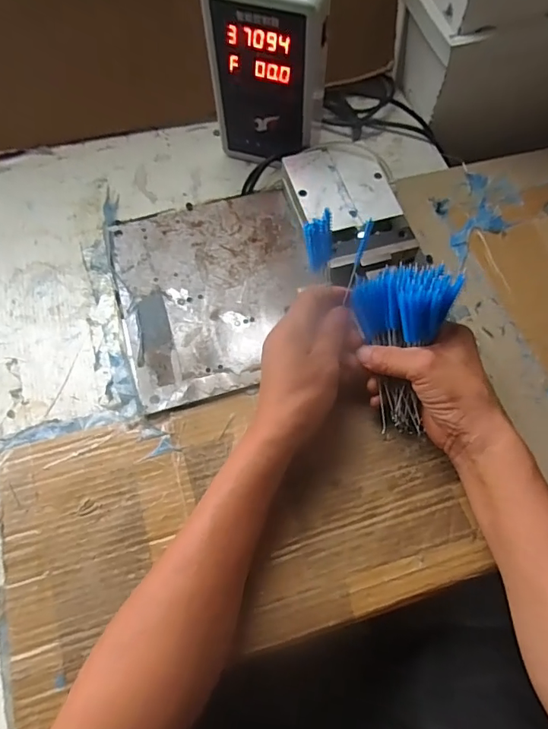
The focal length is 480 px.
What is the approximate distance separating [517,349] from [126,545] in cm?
40.5

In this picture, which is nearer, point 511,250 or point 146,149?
point 511,250

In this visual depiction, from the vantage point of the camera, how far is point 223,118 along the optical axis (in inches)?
21.72

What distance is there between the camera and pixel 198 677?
314 mm

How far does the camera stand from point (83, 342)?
0.485 meters

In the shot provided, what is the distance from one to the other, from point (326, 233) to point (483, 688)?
1.386ft

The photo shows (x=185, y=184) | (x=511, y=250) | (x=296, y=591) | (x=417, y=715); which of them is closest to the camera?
(x=296, y=591)

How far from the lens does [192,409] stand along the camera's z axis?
444 millimetres

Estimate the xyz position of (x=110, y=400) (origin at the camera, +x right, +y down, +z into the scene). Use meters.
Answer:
(-0.154, 0.035, 0.454)

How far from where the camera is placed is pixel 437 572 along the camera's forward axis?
1.242 ft

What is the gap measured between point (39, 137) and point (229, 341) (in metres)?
0.388

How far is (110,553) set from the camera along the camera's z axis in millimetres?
391

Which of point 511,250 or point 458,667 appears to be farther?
point 511,250

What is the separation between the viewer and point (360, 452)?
1.364 feet

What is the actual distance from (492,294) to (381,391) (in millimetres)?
183

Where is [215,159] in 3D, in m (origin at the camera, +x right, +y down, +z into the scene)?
(-0.070, -0.249, 0.595)

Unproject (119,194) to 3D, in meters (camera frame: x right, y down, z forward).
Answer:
(-0.179, -0.198, 0.572)

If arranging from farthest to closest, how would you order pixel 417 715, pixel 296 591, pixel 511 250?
pixel 511 250 → pixel 417 715 → pixel 296 591

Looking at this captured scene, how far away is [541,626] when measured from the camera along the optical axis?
0.306 metres

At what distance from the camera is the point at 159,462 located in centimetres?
42.3

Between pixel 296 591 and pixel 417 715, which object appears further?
pixel 417 715

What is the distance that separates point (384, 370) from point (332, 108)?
0.410 m

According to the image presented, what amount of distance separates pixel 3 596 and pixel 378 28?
2.391 feet
